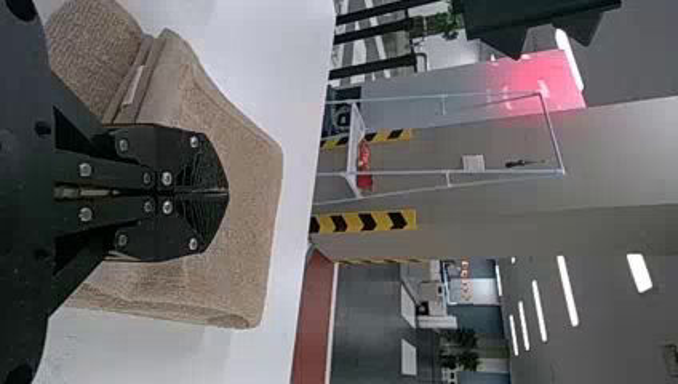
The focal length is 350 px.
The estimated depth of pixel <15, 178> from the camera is 9.9 centimetres.
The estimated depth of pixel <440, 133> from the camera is 230.4 centimetres.
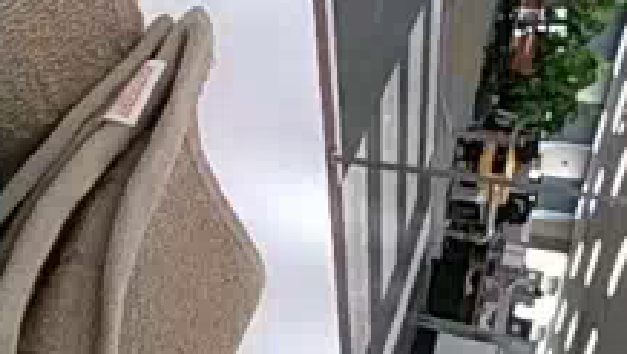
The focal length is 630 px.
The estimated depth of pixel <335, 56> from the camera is 348.0 centimetres.
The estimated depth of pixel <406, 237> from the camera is 645.0 centimetres.
